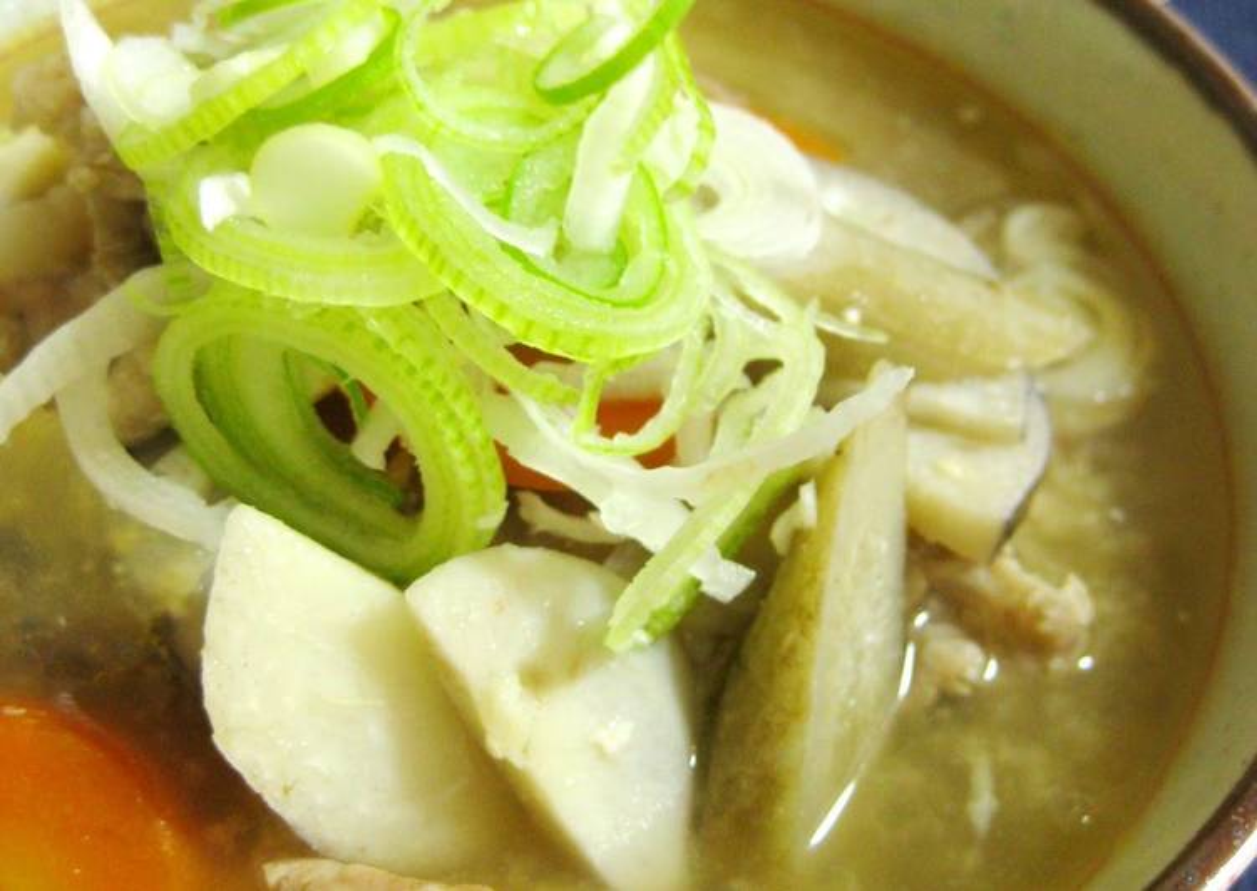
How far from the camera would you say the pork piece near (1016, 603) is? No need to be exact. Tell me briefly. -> Roughly 182 mm from the viewpoint.
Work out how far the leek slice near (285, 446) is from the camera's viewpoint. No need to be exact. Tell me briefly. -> Approximately 170 mm.
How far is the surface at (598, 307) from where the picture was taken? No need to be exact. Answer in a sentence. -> The depth is 158 mm.
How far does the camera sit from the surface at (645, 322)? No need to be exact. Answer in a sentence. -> The depth is 160 mm.
